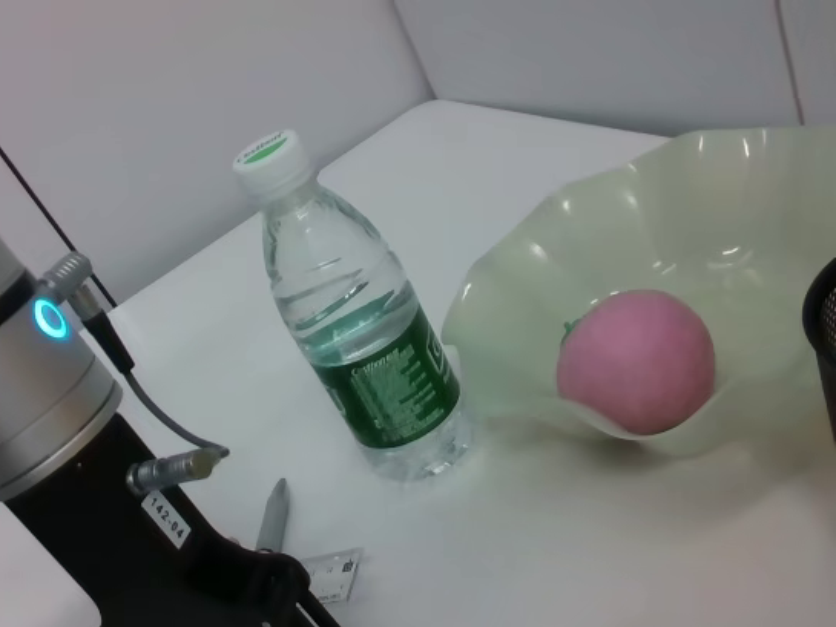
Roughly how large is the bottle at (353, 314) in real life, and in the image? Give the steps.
Real span ≈ 17.9 cm
Endpoints: (263, 138), (435, 473)
Apparent span = √((435 − 263)² + (473 − 138)²) = 377 px
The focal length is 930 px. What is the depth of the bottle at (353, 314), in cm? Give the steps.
Distance from the camera = focal length × real span ÷ apparent span = 930 × 17.9 ÷ 377 = 44.2 cm
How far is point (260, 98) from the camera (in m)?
0.834
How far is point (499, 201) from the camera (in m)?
0.657
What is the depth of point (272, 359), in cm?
62.3
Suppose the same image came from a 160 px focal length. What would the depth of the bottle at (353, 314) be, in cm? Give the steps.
Distance from the camera = focal length × real span ÷ apparent span = 160 × 17.9 ÷ 377 = 7.6 cm
